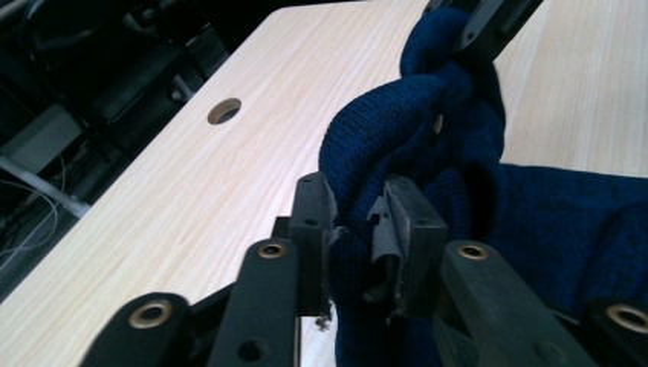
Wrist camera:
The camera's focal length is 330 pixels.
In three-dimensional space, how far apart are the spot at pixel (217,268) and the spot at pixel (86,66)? Roughly 112.9 cm in a straight line.
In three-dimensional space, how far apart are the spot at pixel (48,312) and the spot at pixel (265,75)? Roughly 35.7 cm in a straight line.
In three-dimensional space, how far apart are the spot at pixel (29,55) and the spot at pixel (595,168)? Roughly 130.0 cm in a straight line.
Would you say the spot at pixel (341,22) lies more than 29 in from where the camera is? no
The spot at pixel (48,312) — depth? Maybe 31.3 cm.
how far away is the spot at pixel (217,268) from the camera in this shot 28.2 cm.
